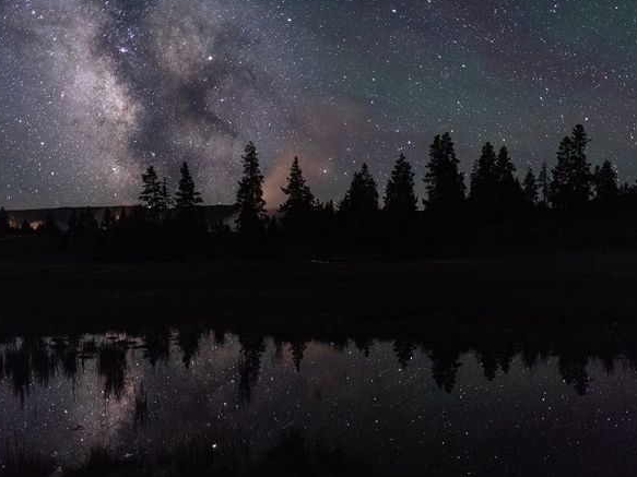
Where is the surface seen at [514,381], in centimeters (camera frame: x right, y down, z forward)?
(507, 372, 1462)

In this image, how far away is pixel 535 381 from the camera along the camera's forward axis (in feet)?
47.7

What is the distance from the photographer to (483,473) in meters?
8.76

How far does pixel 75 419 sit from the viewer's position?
11.6 m

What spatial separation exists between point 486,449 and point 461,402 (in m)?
3.03

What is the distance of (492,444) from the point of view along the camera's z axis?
33.0ft

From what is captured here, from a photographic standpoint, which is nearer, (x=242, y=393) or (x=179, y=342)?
(x=242, y=393)

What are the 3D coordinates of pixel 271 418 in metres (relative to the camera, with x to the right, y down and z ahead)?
(-0.96, 3.69, 11.58)

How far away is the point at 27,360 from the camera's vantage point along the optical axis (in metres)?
17.2

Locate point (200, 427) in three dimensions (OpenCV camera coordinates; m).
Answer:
(-2.28, 3.66, 10.99)

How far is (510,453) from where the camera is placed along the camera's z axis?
31.5 ft

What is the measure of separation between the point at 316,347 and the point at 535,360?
723 cm

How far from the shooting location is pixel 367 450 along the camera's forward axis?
9.76m

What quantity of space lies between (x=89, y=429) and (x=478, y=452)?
7.24 meters

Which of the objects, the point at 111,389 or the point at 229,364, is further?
the point at 229,364

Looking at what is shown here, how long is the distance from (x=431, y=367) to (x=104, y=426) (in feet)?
30.2

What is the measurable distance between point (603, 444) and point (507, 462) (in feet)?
6.96

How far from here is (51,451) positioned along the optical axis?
9.73 meters

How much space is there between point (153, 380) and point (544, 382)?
33.4ft

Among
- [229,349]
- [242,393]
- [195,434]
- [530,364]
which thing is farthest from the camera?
[229,349]

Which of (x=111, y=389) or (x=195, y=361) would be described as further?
(x=195, y=361)

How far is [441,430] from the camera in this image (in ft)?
35.7

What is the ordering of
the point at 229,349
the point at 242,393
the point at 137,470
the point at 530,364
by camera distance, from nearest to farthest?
the point at 137,470
the point at 242,393
the point at 530,364
the point at 229,349
